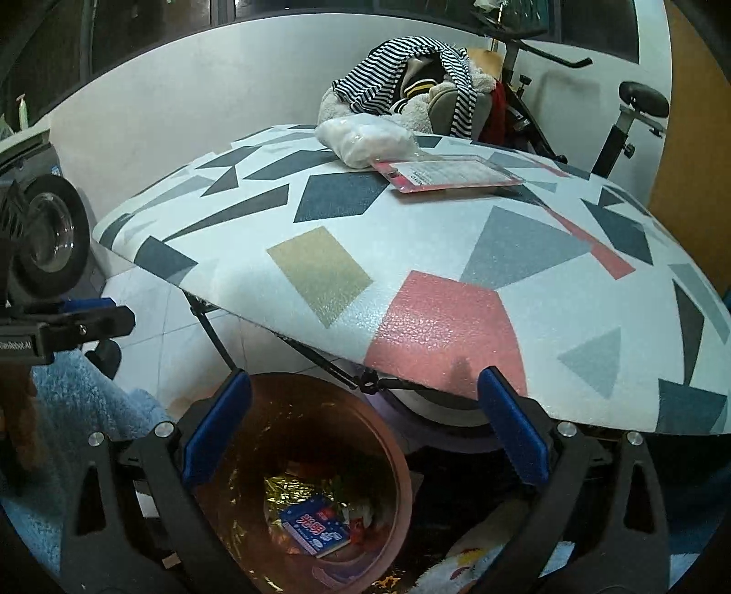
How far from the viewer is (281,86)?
2.991 ft

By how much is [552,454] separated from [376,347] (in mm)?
99

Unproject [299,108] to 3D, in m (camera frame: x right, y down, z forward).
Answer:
(-0.288, -0.799, 1.009)

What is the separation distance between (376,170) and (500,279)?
22.9 cm

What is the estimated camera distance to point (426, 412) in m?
0.390

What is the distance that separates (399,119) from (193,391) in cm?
97.2

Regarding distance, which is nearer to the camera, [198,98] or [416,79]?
[416,79]

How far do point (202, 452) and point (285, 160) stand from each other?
1.385 feet

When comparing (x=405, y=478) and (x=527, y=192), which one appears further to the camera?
(x=527, y=192)

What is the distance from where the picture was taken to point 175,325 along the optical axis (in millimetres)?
806

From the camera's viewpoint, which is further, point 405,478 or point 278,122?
point 278,122

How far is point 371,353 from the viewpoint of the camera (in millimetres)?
140

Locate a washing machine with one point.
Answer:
(46, 238)

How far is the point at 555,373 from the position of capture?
0.115 metres

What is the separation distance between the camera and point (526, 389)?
0.379 feet

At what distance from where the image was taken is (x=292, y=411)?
32.8 centimetres

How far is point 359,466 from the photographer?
1.255 feet

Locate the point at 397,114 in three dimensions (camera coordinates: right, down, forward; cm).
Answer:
(9.9, -57.0, 76.6)
